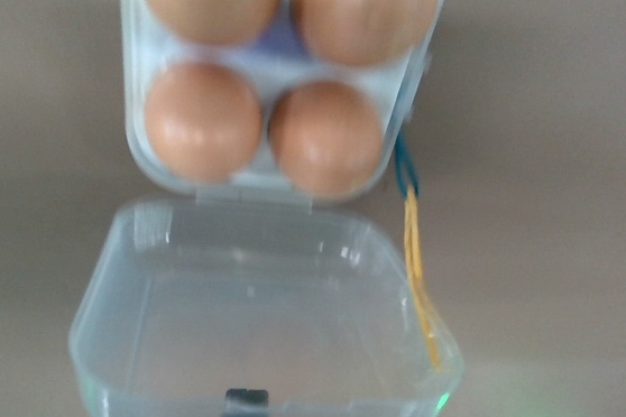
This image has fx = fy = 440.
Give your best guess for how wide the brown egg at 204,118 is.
40 mm
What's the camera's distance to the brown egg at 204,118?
145 mm
